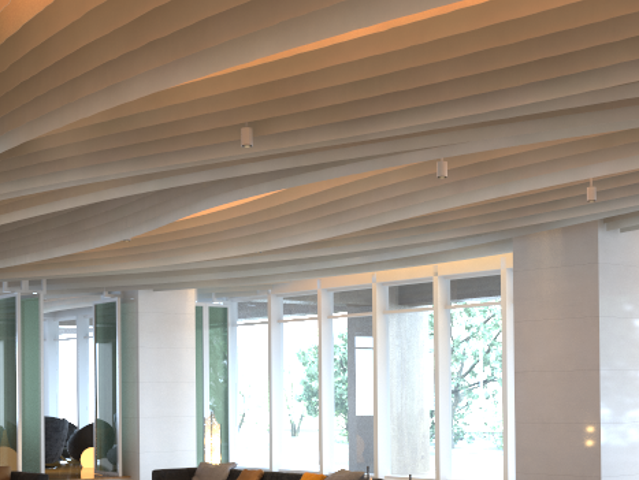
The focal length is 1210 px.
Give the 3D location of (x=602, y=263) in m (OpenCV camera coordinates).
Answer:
(3.30, 0.29, 14.44)

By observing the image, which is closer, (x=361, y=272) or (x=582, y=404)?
(x=582, y=404)

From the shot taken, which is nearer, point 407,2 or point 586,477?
point 407,2

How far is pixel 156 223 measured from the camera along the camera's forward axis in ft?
44.8

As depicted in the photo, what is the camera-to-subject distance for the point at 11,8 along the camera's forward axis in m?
7.84

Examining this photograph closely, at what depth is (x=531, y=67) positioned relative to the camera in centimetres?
797

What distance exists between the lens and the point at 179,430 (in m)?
21.7

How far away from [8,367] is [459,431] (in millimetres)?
7653

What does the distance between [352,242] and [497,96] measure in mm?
7815

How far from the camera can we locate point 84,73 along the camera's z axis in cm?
807

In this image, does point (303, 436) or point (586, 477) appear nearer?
point (586, 477)

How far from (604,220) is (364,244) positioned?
124 inches

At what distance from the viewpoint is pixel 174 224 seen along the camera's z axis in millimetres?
16321

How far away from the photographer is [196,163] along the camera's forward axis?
10.0 m

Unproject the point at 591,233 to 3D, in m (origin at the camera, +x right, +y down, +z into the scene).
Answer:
(3.18, -0.06, 14.48)

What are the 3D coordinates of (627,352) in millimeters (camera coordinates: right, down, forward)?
(3666, 1348, 14620)

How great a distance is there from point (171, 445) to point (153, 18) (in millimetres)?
15324

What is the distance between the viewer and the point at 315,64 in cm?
852

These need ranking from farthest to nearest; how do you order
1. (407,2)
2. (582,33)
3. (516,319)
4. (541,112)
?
(516,319) > (541,112) > (582,33) > (407,2)

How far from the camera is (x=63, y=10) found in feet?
24.4

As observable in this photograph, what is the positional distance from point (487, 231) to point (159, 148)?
5.58 m

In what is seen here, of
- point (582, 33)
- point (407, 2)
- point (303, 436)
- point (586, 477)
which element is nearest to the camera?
point (407, 2)

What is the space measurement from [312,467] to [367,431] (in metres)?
1.57
